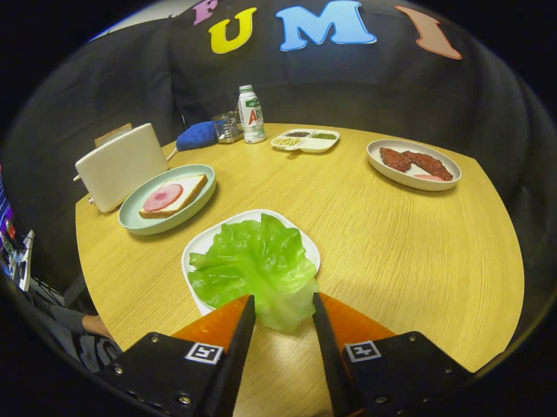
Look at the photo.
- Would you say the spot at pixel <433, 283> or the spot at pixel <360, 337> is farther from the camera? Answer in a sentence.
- Of the spot at pixel <433, 283> and the spot at pixel <360, 337>, the more distant from the viewpoint is the spot at pixel <433, 283>.
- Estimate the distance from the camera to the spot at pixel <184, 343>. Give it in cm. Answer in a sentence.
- In camera coordinates, the spot at pixel <184, 343> has a depth of 6.1 centimeters.
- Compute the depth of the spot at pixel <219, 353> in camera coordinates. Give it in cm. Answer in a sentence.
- Along the camera's viewing axis, the spot at pixel <219, 353> is 5.9 centimeters out.
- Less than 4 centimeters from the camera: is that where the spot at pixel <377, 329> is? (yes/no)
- no
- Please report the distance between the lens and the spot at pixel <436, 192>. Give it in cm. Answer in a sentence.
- The spot at pixel <436, 192> sits 27.3 centimeters from the camera.
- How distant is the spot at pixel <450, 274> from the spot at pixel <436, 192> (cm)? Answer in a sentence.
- As the crow flies, the spot at pixel <436, 192> to the spot at pixel <450, 274> is 19.1 centimeters.
